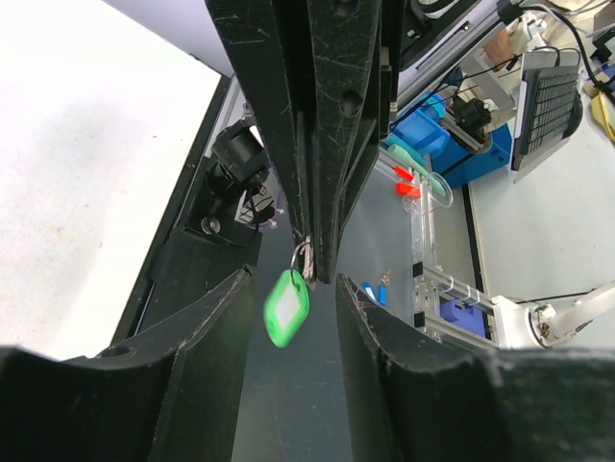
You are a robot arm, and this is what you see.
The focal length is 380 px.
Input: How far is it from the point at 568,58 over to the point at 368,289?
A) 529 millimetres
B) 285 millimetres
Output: A)
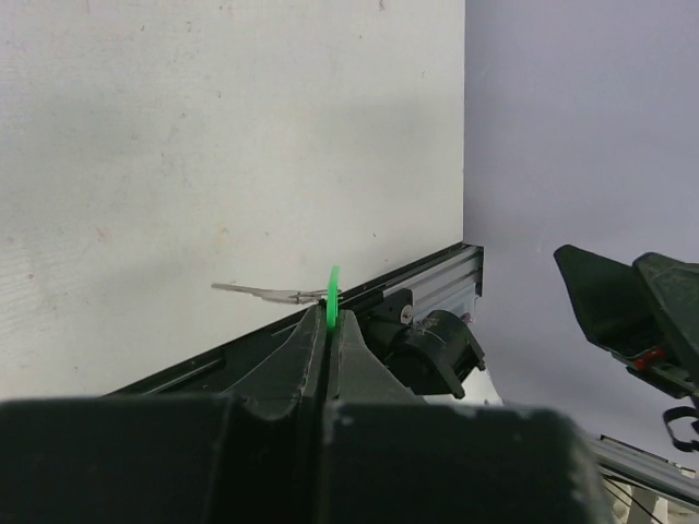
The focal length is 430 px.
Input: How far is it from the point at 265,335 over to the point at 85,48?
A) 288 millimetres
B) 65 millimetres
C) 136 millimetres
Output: A)
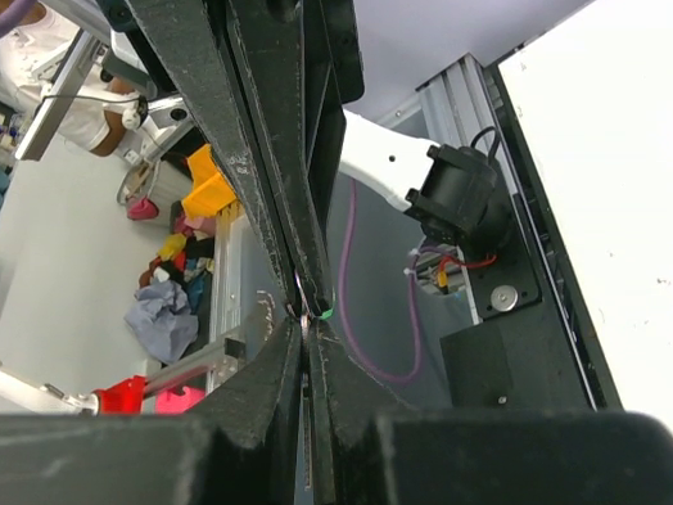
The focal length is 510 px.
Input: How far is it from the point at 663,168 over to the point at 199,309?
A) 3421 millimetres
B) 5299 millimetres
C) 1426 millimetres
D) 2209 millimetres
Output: D)
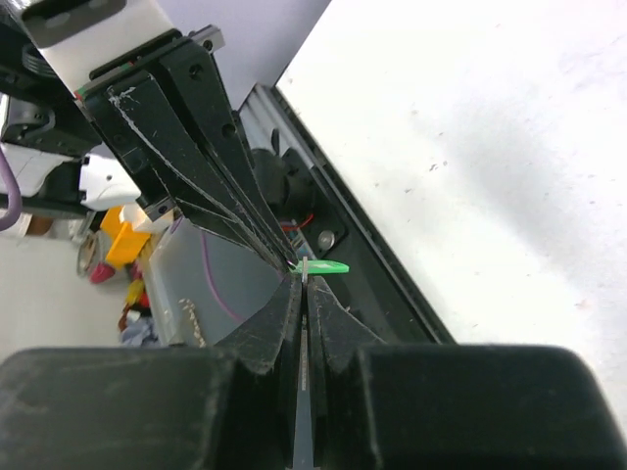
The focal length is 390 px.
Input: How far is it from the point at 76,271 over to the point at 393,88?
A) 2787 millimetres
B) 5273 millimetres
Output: A)
